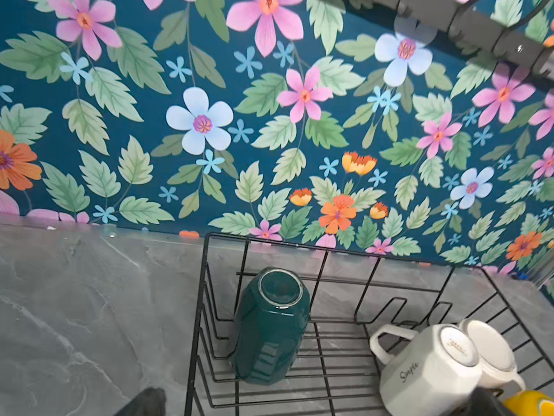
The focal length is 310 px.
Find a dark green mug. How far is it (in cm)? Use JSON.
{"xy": [271, 317], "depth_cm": 29.7}
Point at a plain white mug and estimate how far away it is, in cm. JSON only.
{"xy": [430, 377], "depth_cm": 32.2}
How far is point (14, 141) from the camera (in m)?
0.399
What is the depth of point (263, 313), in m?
0.296
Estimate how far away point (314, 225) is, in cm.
58.0
